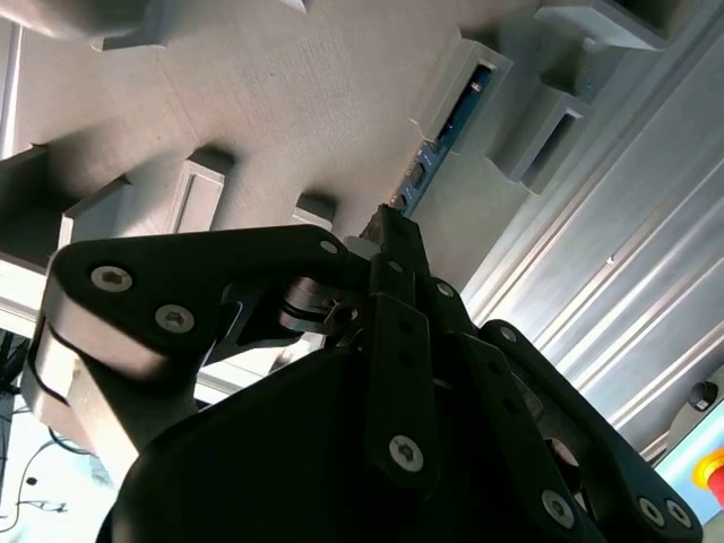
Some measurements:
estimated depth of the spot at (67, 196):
198 mm.
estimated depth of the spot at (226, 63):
169 mm.
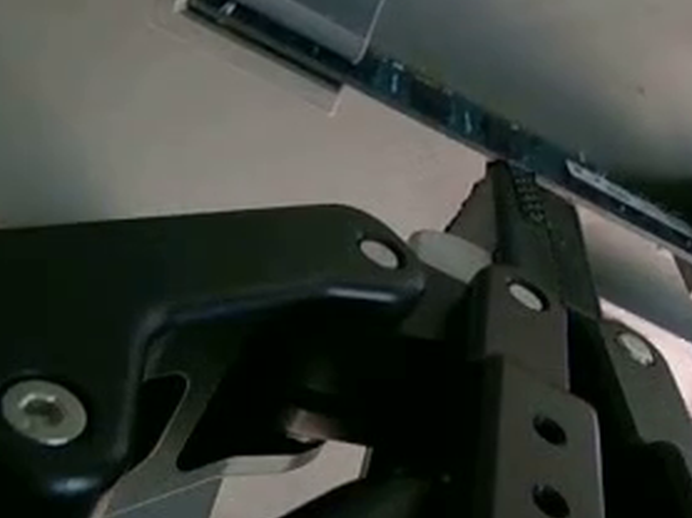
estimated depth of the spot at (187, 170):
208 mm.
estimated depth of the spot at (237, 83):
198 mm.
